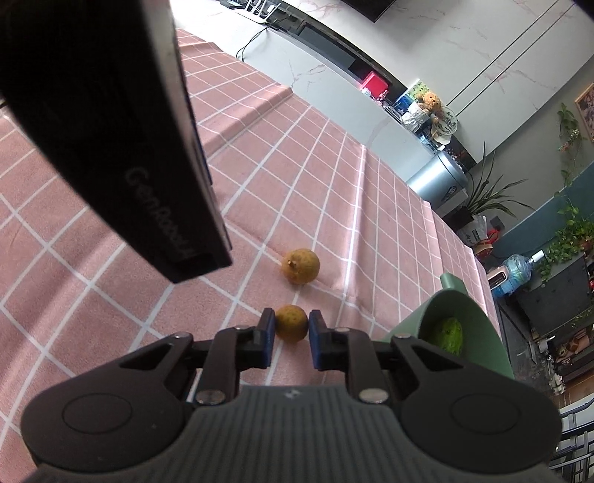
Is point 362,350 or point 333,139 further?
point 333,139

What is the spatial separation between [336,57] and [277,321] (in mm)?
1858

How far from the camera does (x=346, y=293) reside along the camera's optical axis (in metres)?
0.229

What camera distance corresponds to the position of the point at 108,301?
0.125 metres

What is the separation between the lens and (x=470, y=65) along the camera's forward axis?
1.193 meters

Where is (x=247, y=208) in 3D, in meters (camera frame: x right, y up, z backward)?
(-0.037, 0.033, -0.221)

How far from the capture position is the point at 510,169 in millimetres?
1573

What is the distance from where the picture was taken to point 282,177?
274mm

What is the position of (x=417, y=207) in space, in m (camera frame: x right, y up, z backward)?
(0.221, 0.075, -0.461)

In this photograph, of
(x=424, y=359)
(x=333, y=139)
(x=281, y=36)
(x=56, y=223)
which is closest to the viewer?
(x=424, y=359)

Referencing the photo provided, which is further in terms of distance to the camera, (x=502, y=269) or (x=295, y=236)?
(x=502, y=269)

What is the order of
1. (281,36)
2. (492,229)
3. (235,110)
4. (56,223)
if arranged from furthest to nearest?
(492,229) → (281,36) → (235,110) → (56,223)

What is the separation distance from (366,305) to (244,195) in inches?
5.57

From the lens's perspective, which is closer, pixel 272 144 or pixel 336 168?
pixel 272 144

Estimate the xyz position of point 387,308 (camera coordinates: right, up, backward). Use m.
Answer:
(0.091, -0.057, -0.257)

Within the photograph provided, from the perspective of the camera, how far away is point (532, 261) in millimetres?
1725

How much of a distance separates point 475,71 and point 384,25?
2.126ft

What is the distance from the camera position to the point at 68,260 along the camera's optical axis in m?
0.120

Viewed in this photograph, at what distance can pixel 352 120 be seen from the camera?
58.09 inches

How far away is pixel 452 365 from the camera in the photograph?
6.8 cm

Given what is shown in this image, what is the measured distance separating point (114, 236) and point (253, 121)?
22.3 centimetres

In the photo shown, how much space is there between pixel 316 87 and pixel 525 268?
212.2cm

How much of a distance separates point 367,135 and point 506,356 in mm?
1557
